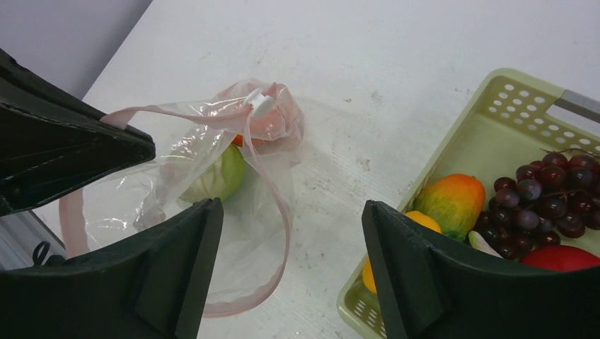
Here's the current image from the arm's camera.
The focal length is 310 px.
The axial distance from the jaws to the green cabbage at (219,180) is 14.4cm.
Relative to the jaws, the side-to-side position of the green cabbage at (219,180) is 9.0cm to the left.
